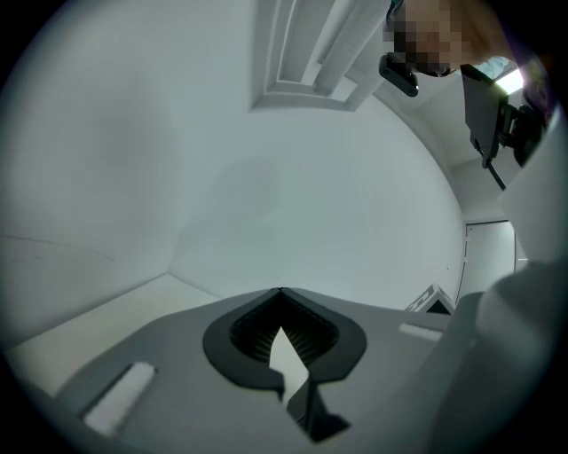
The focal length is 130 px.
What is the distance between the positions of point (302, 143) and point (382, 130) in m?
0.73

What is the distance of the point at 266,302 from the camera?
0.303 ft

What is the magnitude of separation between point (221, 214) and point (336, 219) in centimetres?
47.8

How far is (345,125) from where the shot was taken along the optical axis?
2.125 feet

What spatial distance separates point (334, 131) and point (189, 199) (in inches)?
30.70

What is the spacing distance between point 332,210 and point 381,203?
0.34 meters

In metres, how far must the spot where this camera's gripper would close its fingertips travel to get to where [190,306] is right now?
0.40

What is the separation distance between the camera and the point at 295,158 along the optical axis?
0.56 metres

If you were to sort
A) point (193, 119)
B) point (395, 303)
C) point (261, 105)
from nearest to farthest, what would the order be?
point (193, 119), point (261, 105), point (395, 303)

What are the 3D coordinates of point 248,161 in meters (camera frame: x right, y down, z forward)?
(-0.148, -0.265, 0.511)

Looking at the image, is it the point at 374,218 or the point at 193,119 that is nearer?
the point at 193,119

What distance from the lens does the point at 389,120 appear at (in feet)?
2.58

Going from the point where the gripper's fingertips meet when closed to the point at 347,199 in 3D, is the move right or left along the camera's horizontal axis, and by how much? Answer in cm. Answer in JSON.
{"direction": "right", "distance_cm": 29.2}

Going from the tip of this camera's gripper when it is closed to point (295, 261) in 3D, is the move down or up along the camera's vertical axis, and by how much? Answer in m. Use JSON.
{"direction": "down", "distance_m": 0.086}

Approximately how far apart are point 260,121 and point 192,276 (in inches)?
28.87

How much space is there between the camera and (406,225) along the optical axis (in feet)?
2.24

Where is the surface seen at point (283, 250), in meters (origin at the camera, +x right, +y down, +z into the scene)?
(-0.001, 0.095, 0.511)

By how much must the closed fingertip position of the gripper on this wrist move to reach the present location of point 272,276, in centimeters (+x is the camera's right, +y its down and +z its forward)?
(-5.4, 14.0, 38.3)

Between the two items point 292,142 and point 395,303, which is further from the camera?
point 395,303

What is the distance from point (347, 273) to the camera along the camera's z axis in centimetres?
56.0

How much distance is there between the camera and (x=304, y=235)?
1.750 feet

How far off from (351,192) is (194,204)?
690mm

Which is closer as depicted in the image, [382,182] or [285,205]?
[285,205]

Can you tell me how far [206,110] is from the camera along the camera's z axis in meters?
0.44

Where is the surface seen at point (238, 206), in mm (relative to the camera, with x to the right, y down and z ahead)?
(-173, -75, 490)

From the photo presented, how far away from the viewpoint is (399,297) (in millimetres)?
637

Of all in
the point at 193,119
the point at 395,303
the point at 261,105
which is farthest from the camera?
the point at 395,303
